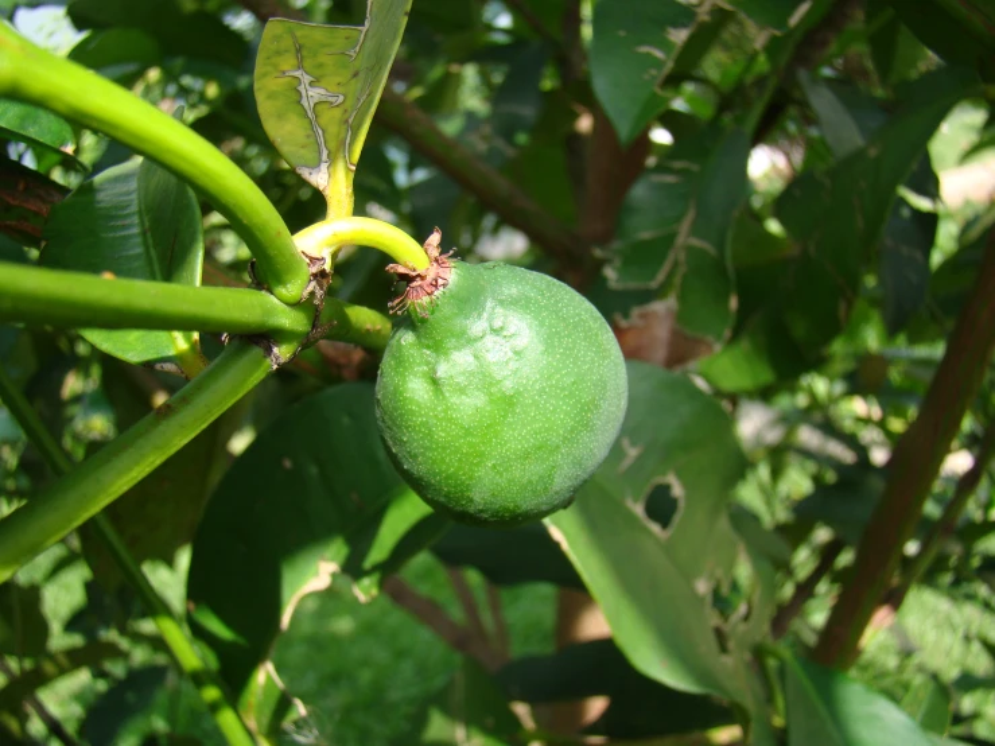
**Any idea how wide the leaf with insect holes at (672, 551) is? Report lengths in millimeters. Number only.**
44

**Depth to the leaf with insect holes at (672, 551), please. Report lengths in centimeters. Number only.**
35.3

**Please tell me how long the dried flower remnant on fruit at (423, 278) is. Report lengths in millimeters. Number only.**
16

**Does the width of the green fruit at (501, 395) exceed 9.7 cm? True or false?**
False.

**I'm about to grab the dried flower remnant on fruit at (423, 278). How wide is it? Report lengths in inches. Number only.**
0.4

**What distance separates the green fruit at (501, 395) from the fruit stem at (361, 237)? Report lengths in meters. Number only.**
0.038

